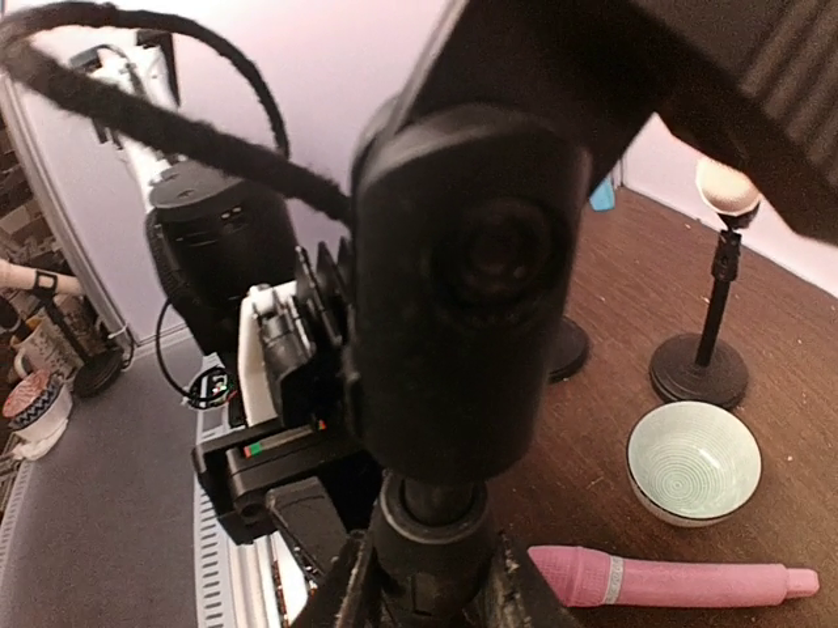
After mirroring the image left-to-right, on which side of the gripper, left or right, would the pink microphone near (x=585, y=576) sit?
left

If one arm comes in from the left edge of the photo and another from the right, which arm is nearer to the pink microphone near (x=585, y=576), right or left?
right

